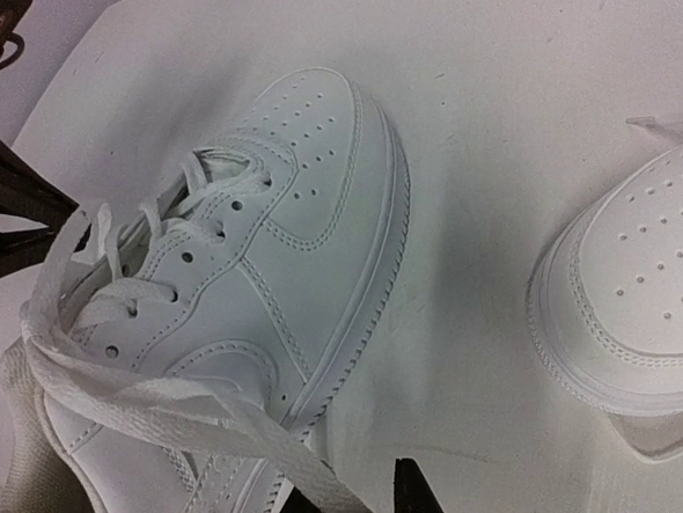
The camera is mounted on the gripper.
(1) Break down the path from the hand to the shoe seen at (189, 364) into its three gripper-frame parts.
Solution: Left: 53mm; up: 16mm; forward: 23mm.
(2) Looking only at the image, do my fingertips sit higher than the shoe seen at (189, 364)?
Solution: No.
